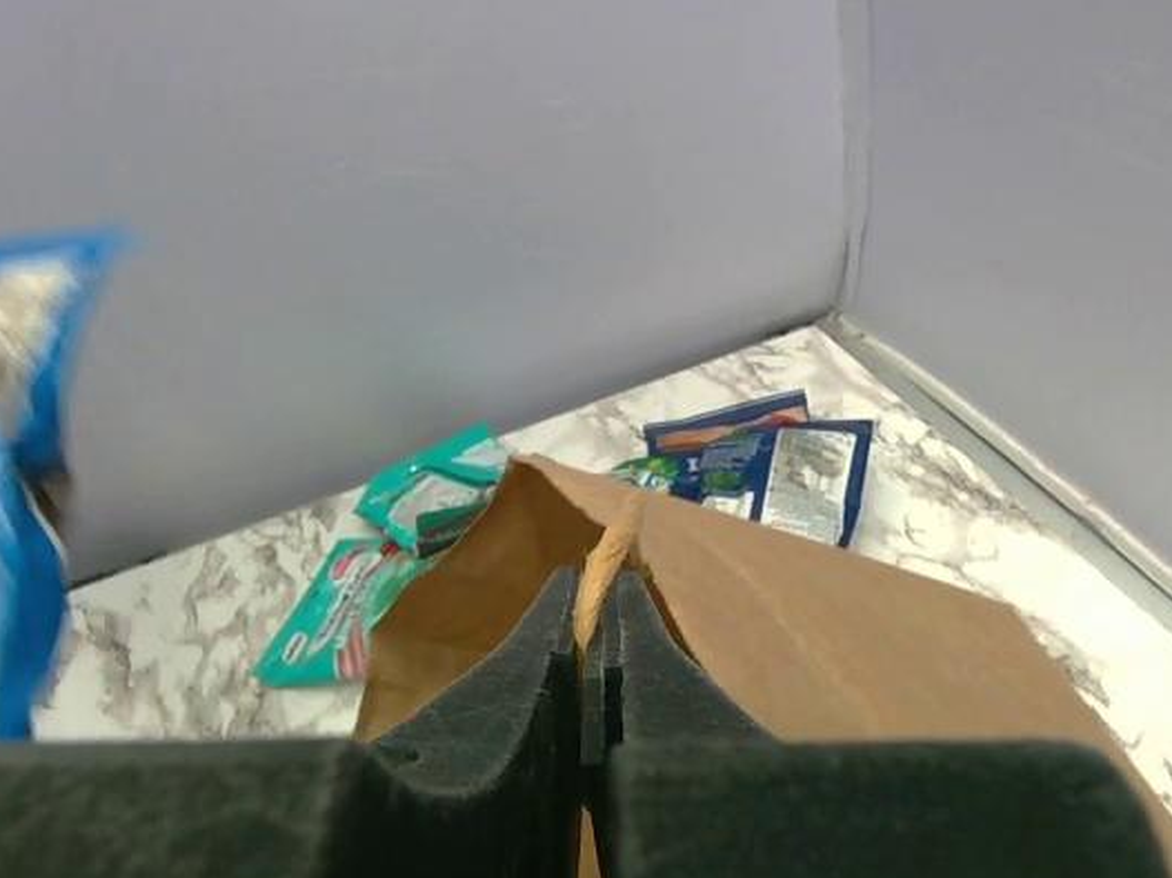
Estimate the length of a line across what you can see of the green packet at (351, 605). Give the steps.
Physical size: about 11.9 cm
Edges: (300, 683), (391, 546)
Size in the image = sqrt((391 - 300)^2 + (683 - 546)^2) = 164 px
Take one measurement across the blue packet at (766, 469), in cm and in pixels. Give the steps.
Physical size: about 11.8 cm
Edges: (696, 459), (863, 485)
Size in the image = sqrt((863 - 696)^2 + (485 - 459)^2) = 169 px
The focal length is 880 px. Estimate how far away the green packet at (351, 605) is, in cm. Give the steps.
Distance from the camera = focal length * physical size / size in the image = 880 * 11.9 / 164 = 63.9 cm
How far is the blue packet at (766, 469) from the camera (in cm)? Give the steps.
Distance from the camera = focal length * physical size / size in the image = 880 * 11.8 / 169 = 61.4 cm
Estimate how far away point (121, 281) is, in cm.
59.3
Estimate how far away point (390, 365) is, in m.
0.711
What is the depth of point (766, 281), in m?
0.812
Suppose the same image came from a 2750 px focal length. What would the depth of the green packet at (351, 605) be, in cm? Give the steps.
Distance from the camera = focal length * physical size / size in the image = 2750 * 11.9 / 164 = 199.5 cm
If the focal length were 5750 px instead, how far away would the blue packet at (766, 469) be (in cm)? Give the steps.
Distance from the camera = focal length * physical size / size in the image = 5750 * 11.8 / 169 = 401.5 cm
